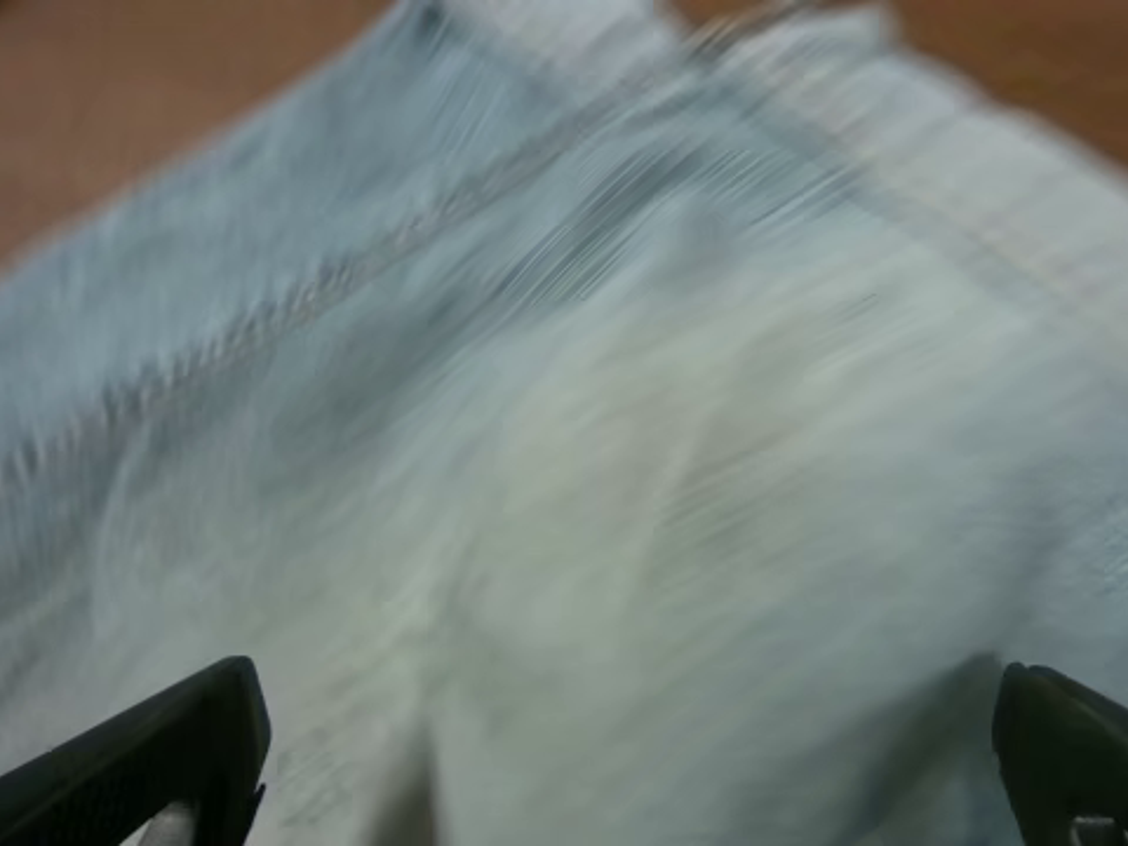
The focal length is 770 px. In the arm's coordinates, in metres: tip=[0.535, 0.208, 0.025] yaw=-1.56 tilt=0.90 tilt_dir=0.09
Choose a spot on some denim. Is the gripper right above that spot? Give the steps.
Denim: at (640, 398)
Spot straight below the gripper: (667, 725)
Gap right in the picture ≈ -0.005 m
Gap up in the picture ≈ 0.061 m
Picture right, in the arm's axes = (cos(yaw), sin(yaw)) = (cos(-1.56), sin(-1.56)) = (0.011, -1.000)
Picture up, in the arm's axes = (-sin(yaw), cos(yaw)) = (1.000, 0.011)
Move = gap right × picture right + gap up × picture up = -0.005 × (0.011, -1.000) + 0.061 × (1.000, 0.011) = (0.061, 0.006) m
Goal = tip + move = (0.535, 0.208) + (0.061, 0.006) = (0.596, 0.214) m
Distance to move = √(0.061² + 0.006²) = 0.061 m
Lined up (within 0.02 m)? 0.061 ≥ 0.02, so no
